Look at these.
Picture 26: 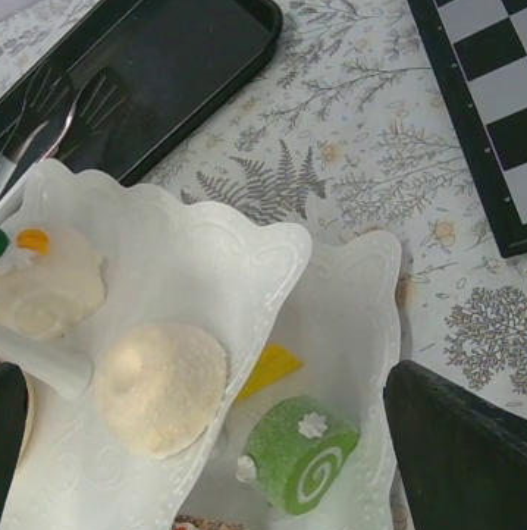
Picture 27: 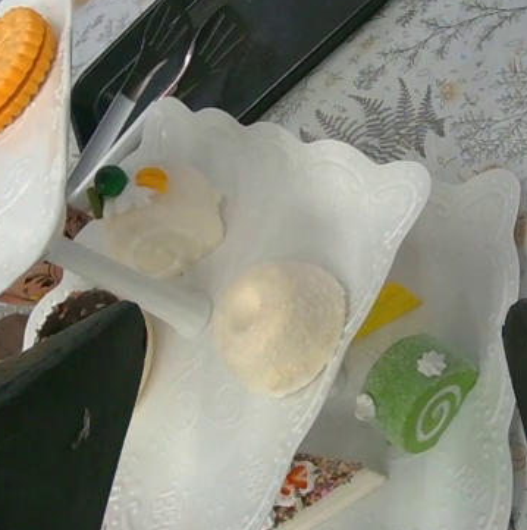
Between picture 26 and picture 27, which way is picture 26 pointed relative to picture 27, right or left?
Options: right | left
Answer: right
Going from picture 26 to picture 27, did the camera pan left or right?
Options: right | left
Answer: left
